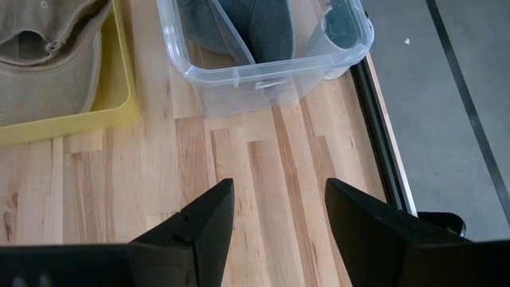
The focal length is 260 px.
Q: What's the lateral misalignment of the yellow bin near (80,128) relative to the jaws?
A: It comes to 22.4cm to the left.
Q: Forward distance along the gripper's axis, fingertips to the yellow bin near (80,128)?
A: Still 19.6cm.
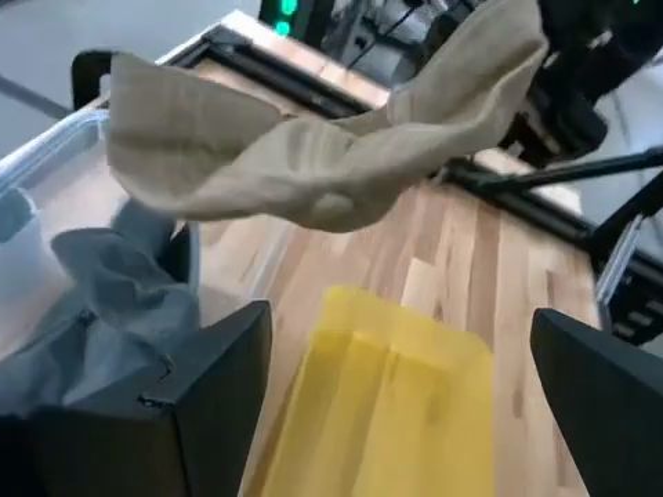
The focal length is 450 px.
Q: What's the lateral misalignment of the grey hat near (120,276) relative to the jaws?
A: It comes to 15.9cm to the left.
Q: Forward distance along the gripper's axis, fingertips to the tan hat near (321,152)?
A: Still 8.7cm.
